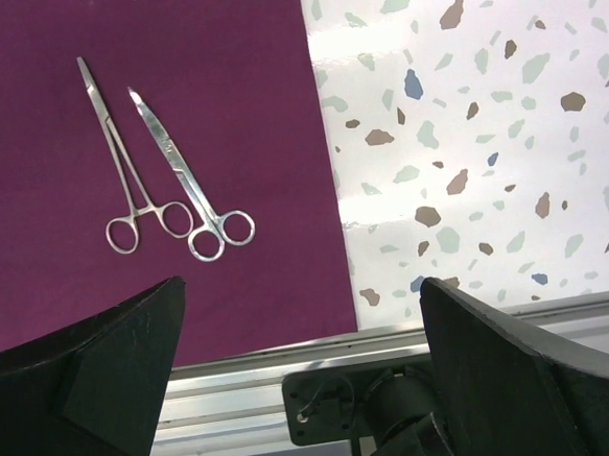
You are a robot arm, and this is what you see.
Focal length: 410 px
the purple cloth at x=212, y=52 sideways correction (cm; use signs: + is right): -6
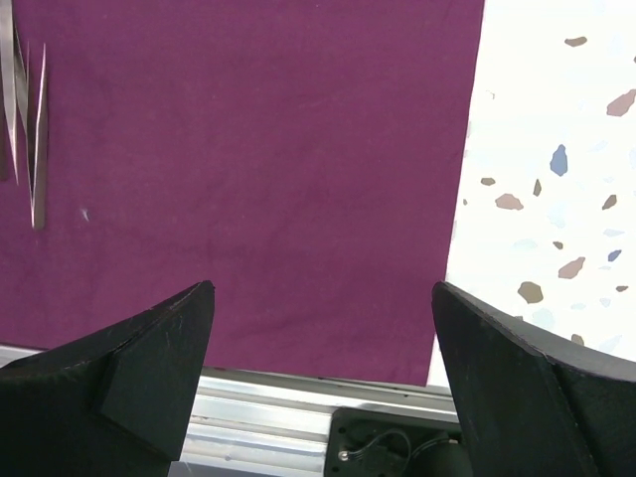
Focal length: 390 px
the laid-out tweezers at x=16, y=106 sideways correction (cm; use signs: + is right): -22
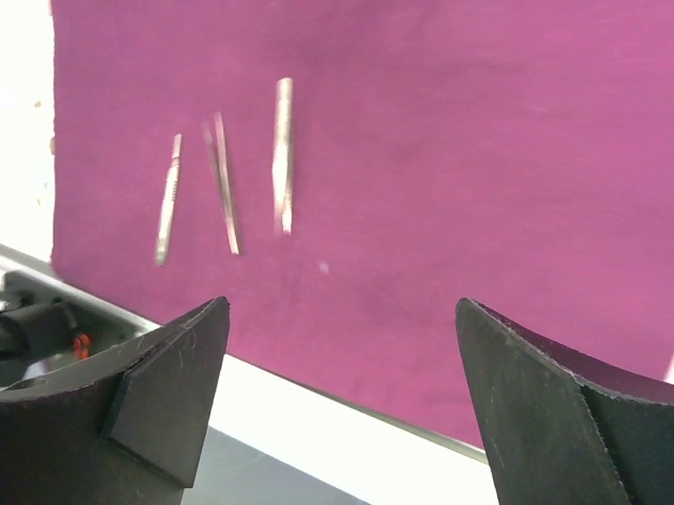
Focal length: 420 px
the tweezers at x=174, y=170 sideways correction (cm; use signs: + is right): -17
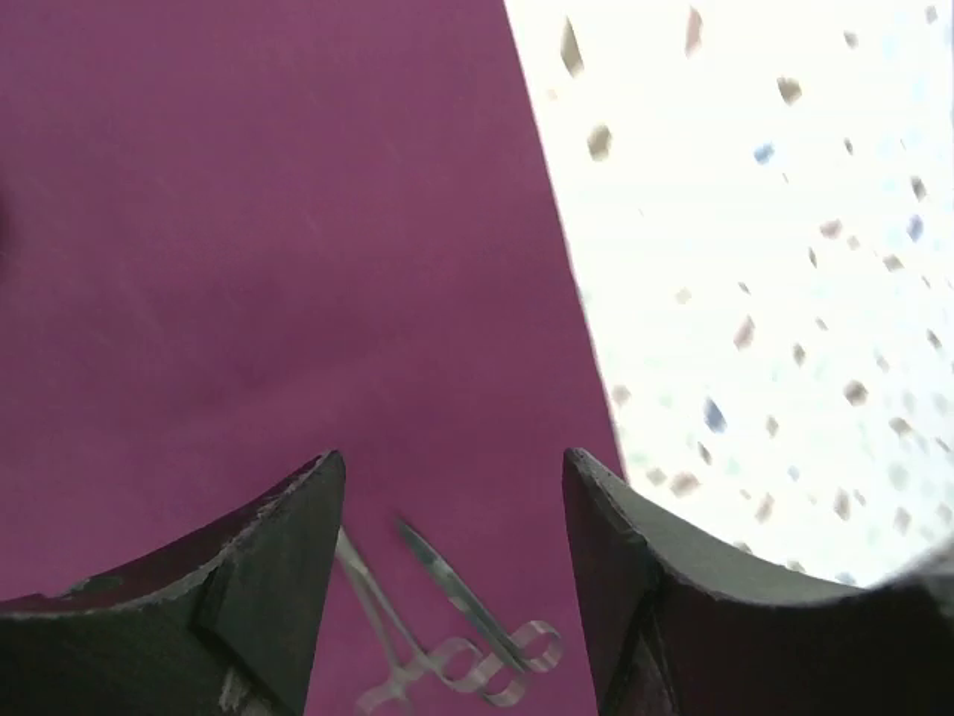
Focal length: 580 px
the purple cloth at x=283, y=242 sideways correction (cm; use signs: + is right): -8
